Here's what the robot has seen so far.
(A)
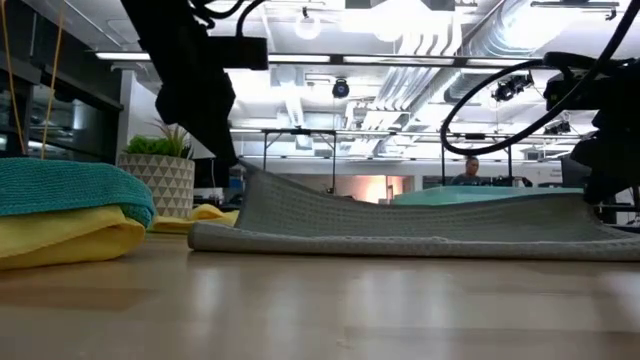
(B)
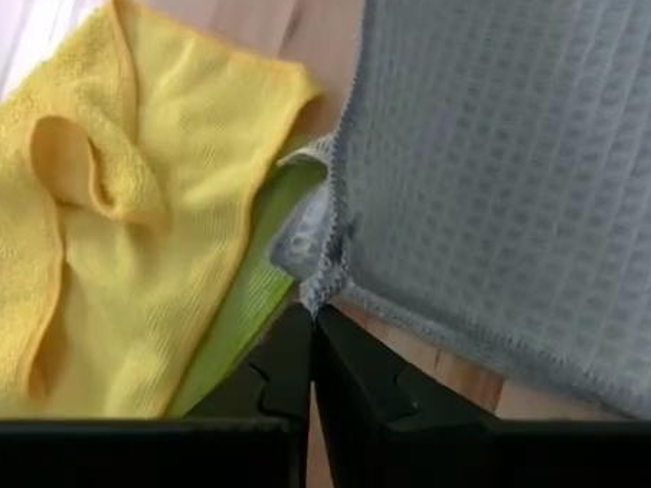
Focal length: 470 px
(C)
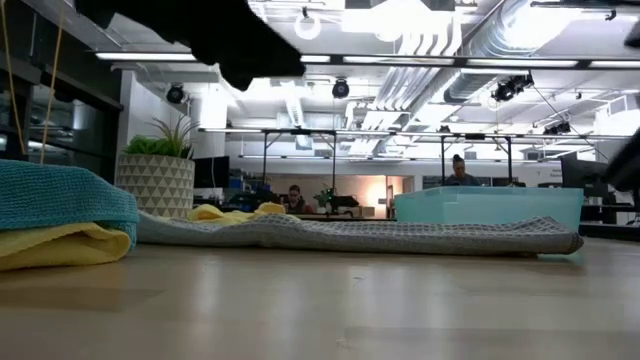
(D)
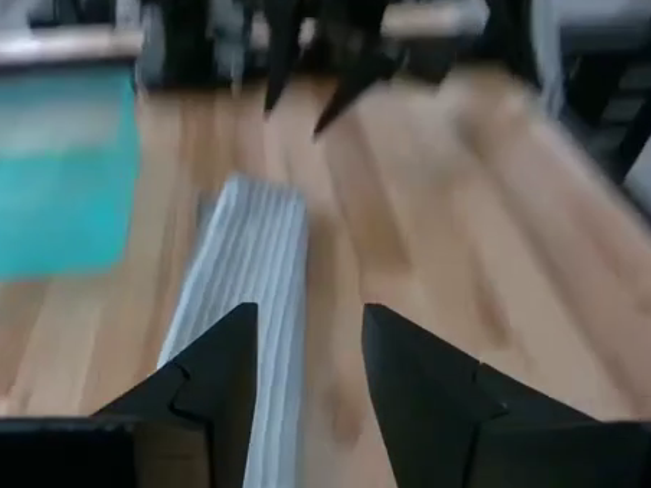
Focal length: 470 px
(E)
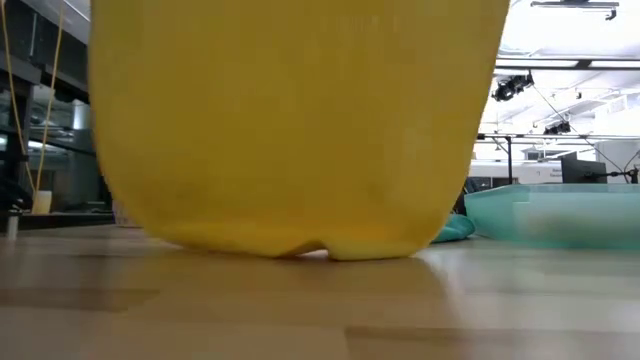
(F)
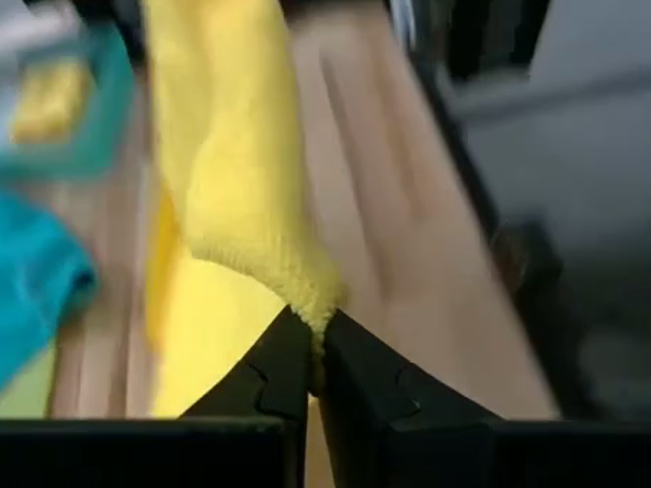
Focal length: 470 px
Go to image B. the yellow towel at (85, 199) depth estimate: 209 mm
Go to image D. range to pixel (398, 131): 472 mm
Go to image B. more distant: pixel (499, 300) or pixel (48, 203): Pixel (48, 203)
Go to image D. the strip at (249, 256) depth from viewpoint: 325 mm
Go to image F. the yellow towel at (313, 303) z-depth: 100 mm
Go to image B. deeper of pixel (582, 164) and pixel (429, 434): Pixel (582, 164)
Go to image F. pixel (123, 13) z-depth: 564 mm
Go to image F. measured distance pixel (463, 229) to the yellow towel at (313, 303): 335 mm
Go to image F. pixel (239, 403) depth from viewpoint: 60 mm
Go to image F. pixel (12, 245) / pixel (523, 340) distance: 466 mm
